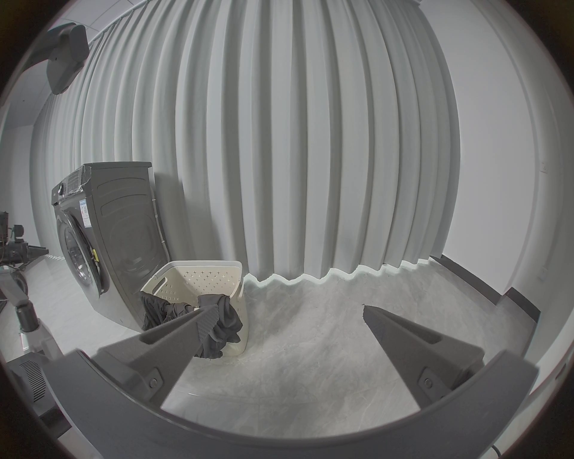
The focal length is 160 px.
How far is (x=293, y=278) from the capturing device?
104.0cm

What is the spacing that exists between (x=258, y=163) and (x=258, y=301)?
794 millimetres

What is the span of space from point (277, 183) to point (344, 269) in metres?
0.756

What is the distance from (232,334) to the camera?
431mm

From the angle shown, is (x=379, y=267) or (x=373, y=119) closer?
(x=373, y=119)

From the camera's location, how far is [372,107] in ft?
2.412

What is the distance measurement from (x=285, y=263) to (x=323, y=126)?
858mm

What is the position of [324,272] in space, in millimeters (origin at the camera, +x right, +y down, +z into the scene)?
(262, 306, 1050)

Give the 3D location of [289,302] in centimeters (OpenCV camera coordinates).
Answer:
(1.3, 43.1, 86.5)

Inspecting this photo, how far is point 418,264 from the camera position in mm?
1126

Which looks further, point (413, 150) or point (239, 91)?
point (413, 150)

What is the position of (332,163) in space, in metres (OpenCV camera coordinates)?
(0.251, -0.370, 0.809)

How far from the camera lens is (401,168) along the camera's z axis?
856mm

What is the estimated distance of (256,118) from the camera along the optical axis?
71.4 cm

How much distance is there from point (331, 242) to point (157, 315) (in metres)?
0.972

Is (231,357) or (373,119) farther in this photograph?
(373,119)

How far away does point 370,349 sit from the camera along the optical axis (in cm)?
52.9

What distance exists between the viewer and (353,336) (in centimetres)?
61.2

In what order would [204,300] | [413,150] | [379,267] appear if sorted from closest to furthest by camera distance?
1. [204,300]
2. [413,150]
3. [379,267]

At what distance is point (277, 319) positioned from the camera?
741 millimetres

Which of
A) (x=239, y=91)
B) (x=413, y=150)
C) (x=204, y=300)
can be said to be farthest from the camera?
(x=413, y=150)

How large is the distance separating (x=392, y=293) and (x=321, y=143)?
103.3 centimetres

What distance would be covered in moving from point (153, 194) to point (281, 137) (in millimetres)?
787
